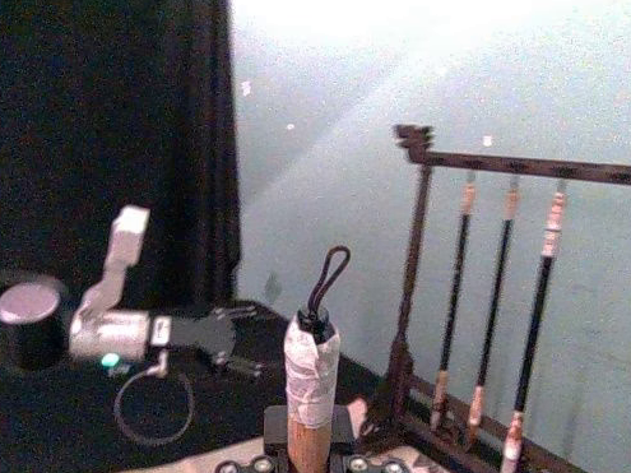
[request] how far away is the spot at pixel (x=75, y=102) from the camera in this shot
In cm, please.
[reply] I'd say 96.4 centimetres.
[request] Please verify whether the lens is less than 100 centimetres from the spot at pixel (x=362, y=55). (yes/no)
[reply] yes
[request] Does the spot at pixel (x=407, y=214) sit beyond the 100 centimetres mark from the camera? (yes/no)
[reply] no
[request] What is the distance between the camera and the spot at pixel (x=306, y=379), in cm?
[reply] The depth is 12.2 centimetres.
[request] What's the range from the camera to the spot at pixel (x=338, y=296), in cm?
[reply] I'd estimate 86.8 centimetres.
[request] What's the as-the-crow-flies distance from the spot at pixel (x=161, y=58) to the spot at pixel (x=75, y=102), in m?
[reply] Close to 0.208 metres.
